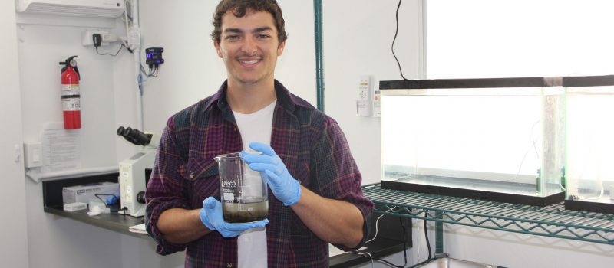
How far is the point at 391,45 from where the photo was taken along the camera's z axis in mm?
2426

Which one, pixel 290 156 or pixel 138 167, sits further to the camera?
pixel 138 167

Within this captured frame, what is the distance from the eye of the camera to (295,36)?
115 inches

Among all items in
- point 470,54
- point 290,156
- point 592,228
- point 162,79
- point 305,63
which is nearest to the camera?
point 592,228

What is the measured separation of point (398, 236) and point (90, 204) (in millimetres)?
1816

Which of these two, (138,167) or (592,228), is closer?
(592,228)

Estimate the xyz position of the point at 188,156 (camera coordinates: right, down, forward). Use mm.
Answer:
(-324, 62, 1671)

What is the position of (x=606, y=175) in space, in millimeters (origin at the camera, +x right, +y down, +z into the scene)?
(766, 107, 1564)

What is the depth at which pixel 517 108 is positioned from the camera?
1.76 m

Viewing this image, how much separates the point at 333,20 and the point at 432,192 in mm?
1067

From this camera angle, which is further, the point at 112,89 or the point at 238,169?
the point at 112,89

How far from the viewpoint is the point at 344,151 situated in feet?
5.43

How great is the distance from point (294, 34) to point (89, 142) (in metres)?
1.65

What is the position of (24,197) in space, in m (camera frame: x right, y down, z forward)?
(-1.51, 0.34, 3.26)

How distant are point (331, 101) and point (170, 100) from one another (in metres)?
1.33

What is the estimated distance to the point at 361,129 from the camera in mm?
2588

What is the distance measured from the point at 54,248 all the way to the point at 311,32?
81.1 inches

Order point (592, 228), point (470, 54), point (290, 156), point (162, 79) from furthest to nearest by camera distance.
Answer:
1. point (162, 79)
2. point (470, 54)
3. point (290, 156)
4. point (592, 228)

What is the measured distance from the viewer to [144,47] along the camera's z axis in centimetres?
382

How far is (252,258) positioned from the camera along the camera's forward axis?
161cm

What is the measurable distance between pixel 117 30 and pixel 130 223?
150 cm

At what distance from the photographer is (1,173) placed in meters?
3.18

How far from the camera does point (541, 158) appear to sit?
5.59 feet
